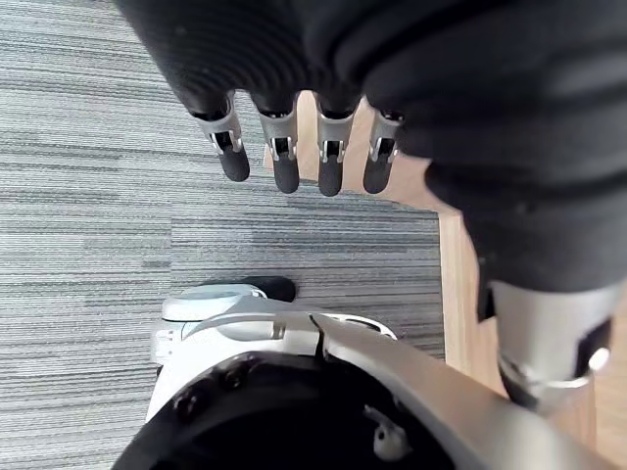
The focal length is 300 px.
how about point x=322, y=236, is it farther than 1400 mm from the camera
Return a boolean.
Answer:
False
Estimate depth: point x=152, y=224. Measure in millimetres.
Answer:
The camera is 573 mm from point x=152, y=224.
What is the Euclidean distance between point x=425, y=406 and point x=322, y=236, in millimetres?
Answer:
Best guess: 595 mm.
